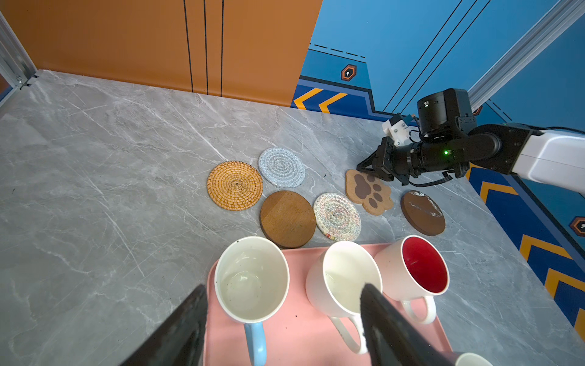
(1) The spot at pixel column 183, row 228 further away than the spot at pixel column 302, row 66? Write 1 for yes and 0 for no.
Solution: 0
(2) Farther one, the spot at pixel column 145, row 66 or the spot at pixel column 115, row 255? Tell me briefly.
Solution: The spot at pixel column 145, row 66 is more distant.
(3) Check which of the spot at pixel column 85, row 149 and the spot at pixel column 203, row 96 is farther from the camera. Tell me briefly.
Solution: The spot at pixel column 203, row 96 is the farther one.
(4) How far is the spot at pixel column 131, row 289 from where the picture was taken? Round it. Tell me briefly.
Solution: 28cm from the camera.
